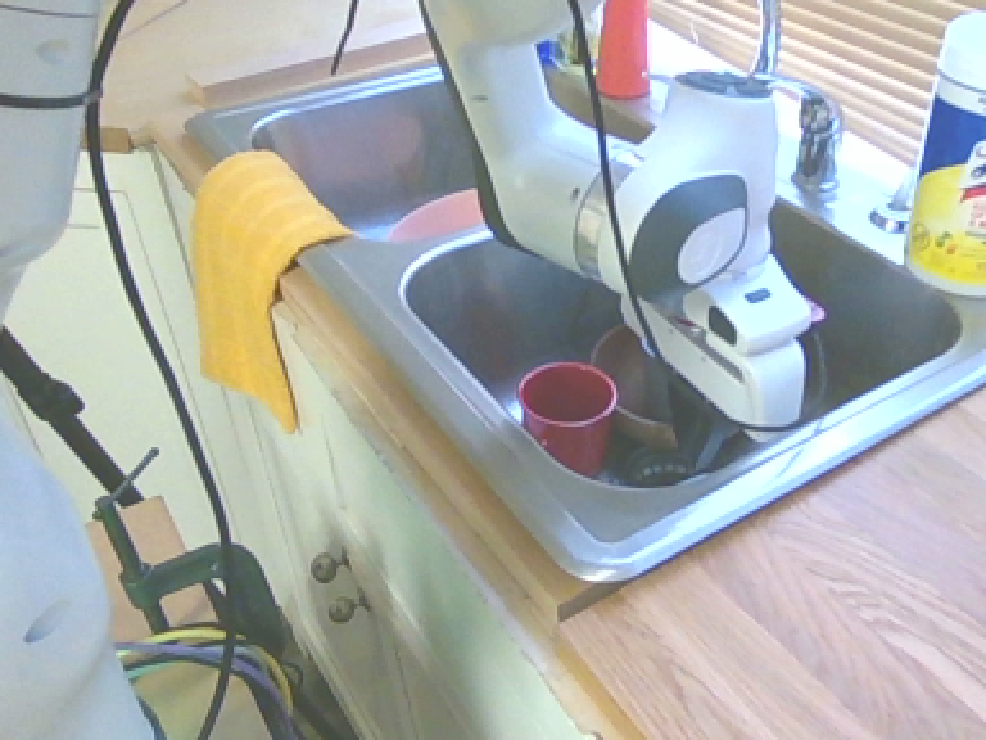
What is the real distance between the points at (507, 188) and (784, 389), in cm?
24.6
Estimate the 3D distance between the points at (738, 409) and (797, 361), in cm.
6.4
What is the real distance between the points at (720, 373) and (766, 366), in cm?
6.0
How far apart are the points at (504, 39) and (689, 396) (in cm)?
41.3
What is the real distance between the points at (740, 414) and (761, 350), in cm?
6.5
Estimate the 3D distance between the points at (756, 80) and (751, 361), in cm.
19.3
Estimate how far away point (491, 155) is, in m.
0.660
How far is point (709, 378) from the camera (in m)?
0.792
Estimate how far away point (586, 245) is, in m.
0.648
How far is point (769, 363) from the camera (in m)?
0.725
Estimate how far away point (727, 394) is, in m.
0.776
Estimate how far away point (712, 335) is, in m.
0.748
